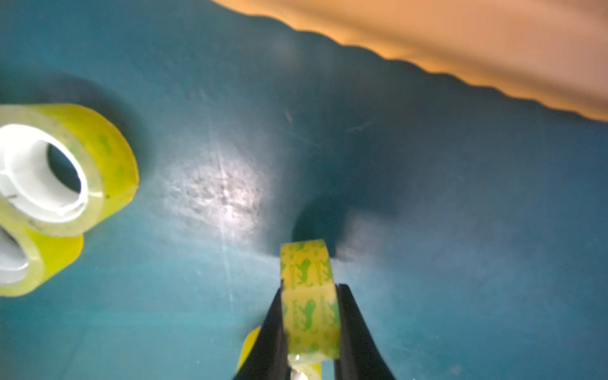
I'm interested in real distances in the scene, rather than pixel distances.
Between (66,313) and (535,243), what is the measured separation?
257mm

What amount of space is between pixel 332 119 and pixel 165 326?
0.14 m

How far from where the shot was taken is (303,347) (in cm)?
6.6

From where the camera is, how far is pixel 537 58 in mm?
79

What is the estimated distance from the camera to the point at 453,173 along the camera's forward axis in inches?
3.79

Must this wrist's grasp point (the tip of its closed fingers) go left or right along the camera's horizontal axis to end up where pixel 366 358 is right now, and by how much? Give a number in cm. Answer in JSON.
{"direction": "right", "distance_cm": 1.7}

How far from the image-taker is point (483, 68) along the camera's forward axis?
0.08m

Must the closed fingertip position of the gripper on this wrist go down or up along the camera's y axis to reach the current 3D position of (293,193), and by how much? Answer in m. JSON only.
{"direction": "up", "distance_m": 0.047}

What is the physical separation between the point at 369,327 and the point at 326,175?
0.09m

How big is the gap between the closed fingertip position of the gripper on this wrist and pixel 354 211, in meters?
0.05

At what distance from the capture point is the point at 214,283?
4.53 inches

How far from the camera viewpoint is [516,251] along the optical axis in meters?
0.11

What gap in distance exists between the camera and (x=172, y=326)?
125 millimetres

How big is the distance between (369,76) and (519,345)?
17.5cm

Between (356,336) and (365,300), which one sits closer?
(356,336)

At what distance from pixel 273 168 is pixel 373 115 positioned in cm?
4.8

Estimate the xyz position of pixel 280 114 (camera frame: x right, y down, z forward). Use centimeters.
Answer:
(-0.9, -2.7, 8.9)

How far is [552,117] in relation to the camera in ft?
0.29

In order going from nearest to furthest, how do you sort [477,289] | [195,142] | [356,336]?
[356,336] < [195,142] < [477,289]

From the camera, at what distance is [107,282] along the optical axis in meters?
0.12

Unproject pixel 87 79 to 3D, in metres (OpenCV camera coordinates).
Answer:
(-0.085, -0.039, 0.084)

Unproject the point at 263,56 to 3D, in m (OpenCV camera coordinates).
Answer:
(-0.015, -0.046, 0.082)

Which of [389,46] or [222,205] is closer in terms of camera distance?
[389,46]

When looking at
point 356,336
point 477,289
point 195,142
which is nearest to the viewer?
point 356,336

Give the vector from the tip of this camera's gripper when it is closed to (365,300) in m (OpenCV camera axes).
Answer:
(0.035, 0.010, 0.024)

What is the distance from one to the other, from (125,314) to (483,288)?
20.2 centimetres
